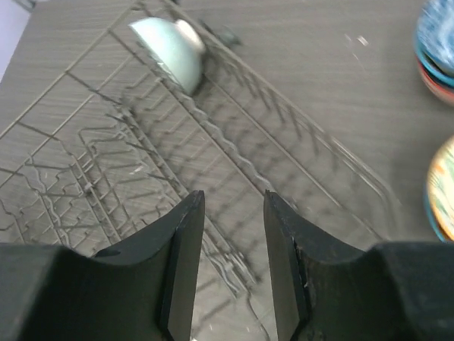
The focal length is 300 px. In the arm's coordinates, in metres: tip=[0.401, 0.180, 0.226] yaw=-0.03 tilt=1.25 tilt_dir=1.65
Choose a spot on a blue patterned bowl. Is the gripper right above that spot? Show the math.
Blue patterned bowl: pixel (451, 20)
Spot straight below the gripper: (296, 240)
Error right in the picture ≈ 0.172 m
Error up in the picture ≈ 0.184 m
Picture right, in the arm's axes = (cos(yaw), sin(yaw)) = (cos(-0.03), sin(-0.03)) = (1.000, -0.030)
Picture up, in the arm's axes = (-sin(yaw), cos(yaw)) = (0.030, 1.000)
Move = error right * picture right + error up * picture up = 0.172 * (1.000, -0.030) + 0.184 * (0.030, 1.000) = (0.178, 0.179) m
New position = tip + move = (0.401, 0.180) + (0.178, 0.179) = (0.579, 0.359) m
Distance to move = sqrt(0.178^2 + 0.179^2) = 0.252 m
Lined up (within 0.02 m)? 0.252 >= 0.02, so no
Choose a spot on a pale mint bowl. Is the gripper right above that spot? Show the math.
Pale mint bowl: pixel (176, 56)
Spot straight below the gripper: (296, 240)
Error right in the picture ≈ -0.109 m
Error up in the picture ≈ 0.204 m
Picture right, in the arm's axes = (cos(yaw), sin(yaw)) = (cos(-0.03), sin(-0.03)) = (1.000, -0.030)
Picture up, in the arm's axes = (-sin(yaw), cos(yaw)) = (0.030, 1.000)
Move = error right * picture right + error up * picture up = -0.109 * (1.000, -0.030) + 0.204 * (0.030, 1.000) = (-0.103, 0.207) m
New position = tip + move = (0.401, 0.180) + (-0.103, 0.207) = (0.298, 0.387) m
Distance to move = sqrt((-0.103)^2 + 0.207^2) = 0.231 m
Lined up (within 0.02 m)? 0.231 >= 0.02, so no
